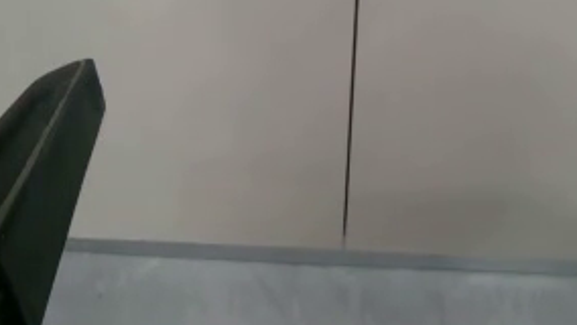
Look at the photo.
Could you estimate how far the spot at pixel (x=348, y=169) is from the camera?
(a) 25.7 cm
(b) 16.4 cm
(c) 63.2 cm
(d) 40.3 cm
c
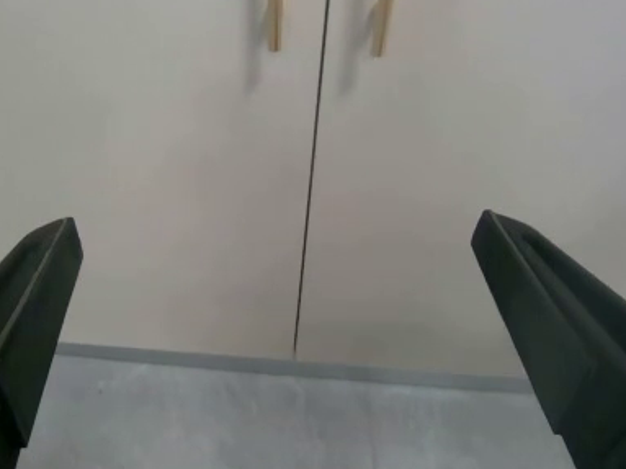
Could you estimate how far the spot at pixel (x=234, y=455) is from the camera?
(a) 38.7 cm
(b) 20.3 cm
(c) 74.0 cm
c
